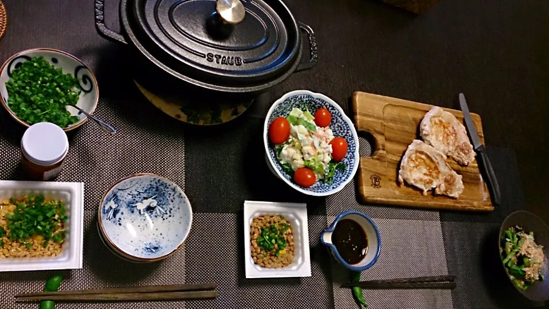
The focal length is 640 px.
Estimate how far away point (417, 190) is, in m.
0.942
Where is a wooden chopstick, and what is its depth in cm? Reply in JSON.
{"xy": [128, 289], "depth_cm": 75.0}
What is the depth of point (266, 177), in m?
0.867
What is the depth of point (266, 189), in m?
0.861
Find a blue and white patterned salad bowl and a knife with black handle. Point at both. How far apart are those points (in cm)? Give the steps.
Blue and white patterned salad bowl: at (336, 127), depth ≈ 89.4 cm
Knife with black handle: at (481, 153), depth ≈ 101.9 cm
Gap across the image ≈ 24.3 cm
Depth gap = 101.9 − 89.4 = 12.5 cm
Distance = √(gap across the image² + depth gap²) = √(24.3² + 12.5²) = 27.3 cm
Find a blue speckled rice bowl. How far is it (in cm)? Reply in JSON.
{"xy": [144, 217], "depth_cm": 78.2}
